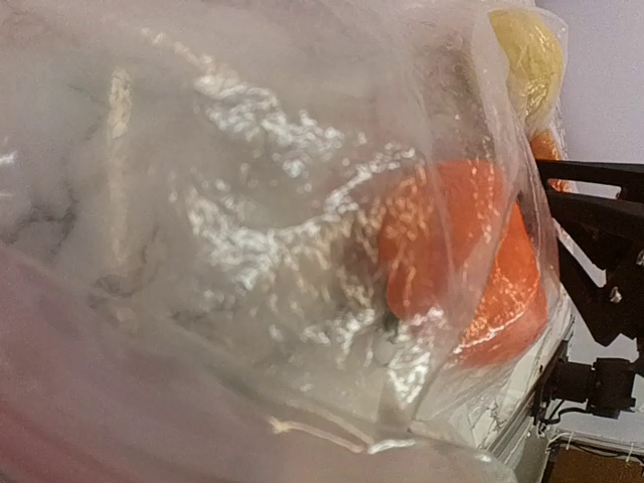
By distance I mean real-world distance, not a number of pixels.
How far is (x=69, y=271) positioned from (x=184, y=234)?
0.034 m

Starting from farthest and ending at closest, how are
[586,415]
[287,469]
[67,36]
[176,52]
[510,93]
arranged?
[586,415] > [510,93] > [287,469] > [176,52] > [67,36]

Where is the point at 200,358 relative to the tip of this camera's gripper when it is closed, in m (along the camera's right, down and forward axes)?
(-0.039, -0.020, 0.000)

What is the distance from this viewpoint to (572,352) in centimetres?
58.1

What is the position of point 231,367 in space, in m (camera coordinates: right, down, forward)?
(-0.030, 0.037, 0.100)

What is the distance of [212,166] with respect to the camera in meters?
0.095

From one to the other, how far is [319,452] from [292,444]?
1.6 centimetres

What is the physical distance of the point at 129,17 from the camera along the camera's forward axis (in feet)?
0.239

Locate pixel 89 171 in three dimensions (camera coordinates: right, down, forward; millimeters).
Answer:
(-62, -20, 71)

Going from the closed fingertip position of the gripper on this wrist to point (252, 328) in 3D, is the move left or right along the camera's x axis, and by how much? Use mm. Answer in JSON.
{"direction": "left", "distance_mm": 25}

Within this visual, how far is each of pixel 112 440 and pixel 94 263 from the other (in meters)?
0.051

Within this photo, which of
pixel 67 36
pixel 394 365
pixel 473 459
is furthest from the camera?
pixel 473 459

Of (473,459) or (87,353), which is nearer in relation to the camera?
(87,353)

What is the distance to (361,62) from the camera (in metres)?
0.137

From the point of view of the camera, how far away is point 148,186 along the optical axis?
83mm

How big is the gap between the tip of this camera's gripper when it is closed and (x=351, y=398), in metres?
0.042

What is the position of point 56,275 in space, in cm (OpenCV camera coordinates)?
(-6.8, 0.7, 6.6)

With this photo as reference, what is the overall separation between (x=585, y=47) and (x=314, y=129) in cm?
74.2

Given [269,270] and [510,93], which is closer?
[269,270]

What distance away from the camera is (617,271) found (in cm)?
11.3

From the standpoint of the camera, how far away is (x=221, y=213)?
98mm

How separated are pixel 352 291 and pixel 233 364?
5.6 centimetres

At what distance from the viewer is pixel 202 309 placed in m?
0.094

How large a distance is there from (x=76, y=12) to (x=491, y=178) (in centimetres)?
14.8

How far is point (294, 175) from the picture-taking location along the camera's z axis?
0.115m

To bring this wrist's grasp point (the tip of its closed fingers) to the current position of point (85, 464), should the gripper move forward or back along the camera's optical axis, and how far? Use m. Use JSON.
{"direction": "back", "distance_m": 0.027}

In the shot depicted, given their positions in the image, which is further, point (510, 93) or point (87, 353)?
point (510, 93)
